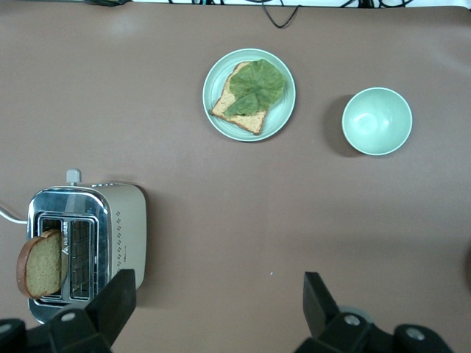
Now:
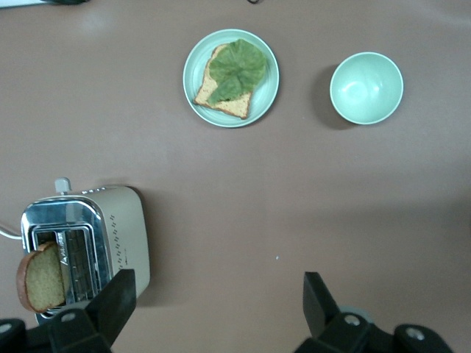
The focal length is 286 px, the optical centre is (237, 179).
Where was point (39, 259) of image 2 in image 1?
[41, 246]
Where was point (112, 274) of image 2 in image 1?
[111, 270]
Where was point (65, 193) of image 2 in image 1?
[75, 183]
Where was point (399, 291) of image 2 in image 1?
[387, 322]
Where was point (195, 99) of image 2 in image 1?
[212, 110]
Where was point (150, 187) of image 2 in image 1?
[156, 189]
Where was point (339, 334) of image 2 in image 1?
on the gripper
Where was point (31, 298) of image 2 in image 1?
[28, 283]
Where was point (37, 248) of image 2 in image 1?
[40, 235]
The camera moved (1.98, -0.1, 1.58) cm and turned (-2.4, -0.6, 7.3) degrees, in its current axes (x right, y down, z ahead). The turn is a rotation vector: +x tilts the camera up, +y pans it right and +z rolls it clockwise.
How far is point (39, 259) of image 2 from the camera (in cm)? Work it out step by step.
Same point in image 1: (41, 246)
Lens distortion: small
With the camera's turn undone = (41, 246) rotated by (2.4, 0.6, -7.3) degrees = (57, 257)
Parallax in x = 57 - 39 = 18 px
Pixels from centre = 57 - 237 = -180 px
Depth = (focal length × move right - pixels from centre × move ahead) / parallax = (286 × 1.98 - (-180) × 1.58) / 18 = (566.28 - (-284.4)) / 18 = 850.68 / 18 = 47.3 cm
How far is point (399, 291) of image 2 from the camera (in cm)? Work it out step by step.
Same point in image 1: (387, 322)
Lens distortion: small
With the camera's turn undone = (387, 322) rotated by (2.4, 0.6, -7.3) degrees = (404, 288)
Parallax in x = 404 - 399 = 5 px, too small to triangulate
Depth ≈ 61.5 cm
